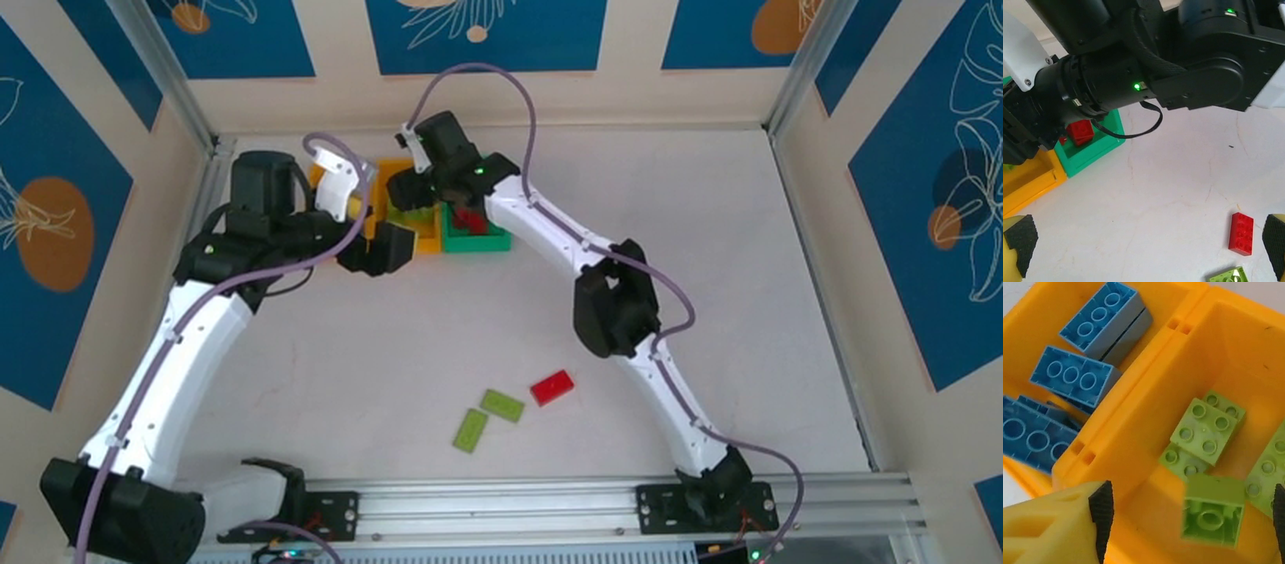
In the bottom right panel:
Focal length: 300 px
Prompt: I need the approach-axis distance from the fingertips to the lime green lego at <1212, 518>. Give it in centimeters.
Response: Approx. 3.4 centimeters.

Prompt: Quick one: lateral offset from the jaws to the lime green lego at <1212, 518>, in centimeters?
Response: Right 1.0 centimeters.

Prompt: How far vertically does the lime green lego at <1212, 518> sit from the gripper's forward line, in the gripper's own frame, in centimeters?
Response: Down 5.0 centimeters.

